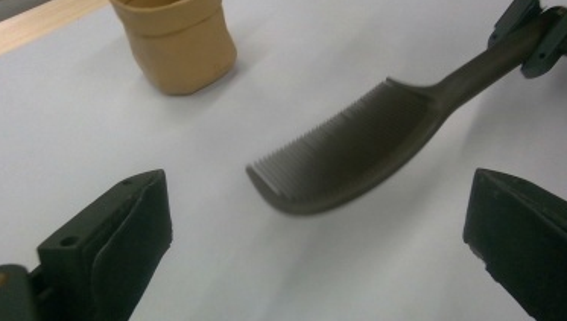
Prompt: does the cup located at (174, 32) sit further than 10 centimetres away from the lens
(Y/N)
Response: Y

Prompt: The comb located at (356, 142) and the spot at (145, 87): which is further from the camera?
Response: the spot at (145, 87)

Prompt: How far into the scene is the spot at (537, 146), counting from the camera?
Response: 25.2 centimetres

Prompt: Tell me the distance from the viewpoint to the spot at (269, 308).
Response: 17.9 centimetres

Prompt: Which of the spot at (154, 64) or the spot at (371, 273) is the shorter distance from the camera?
Response: the spot at (371, 273)

